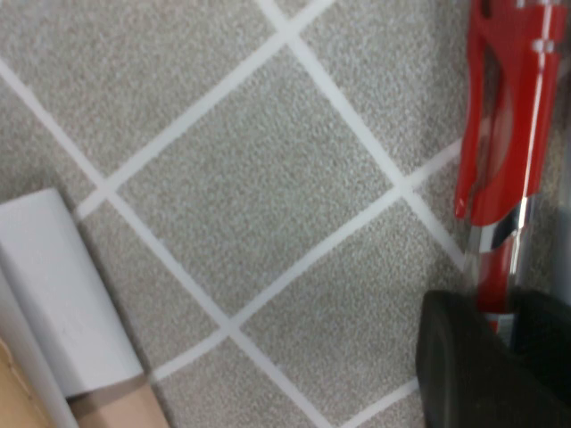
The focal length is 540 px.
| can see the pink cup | NO. |
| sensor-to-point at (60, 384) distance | 119 mm. |
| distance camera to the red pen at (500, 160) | 102 mm. |
